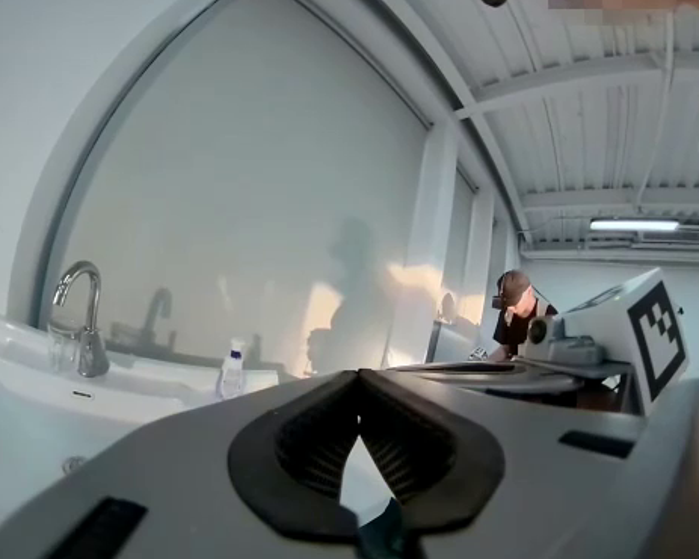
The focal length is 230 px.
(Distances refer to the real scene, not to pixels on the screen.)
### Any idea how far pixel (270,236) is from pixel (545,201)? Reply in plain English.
Somewhere around 293.9 cm.

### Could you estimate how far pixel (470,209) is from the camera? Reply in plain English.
198.6 cm from the camera.

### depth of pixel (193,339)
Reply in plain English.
About 64.4 cm.

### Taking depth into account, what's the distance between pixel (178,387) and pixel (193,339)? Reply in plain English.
Straight line: 20.9 cm.

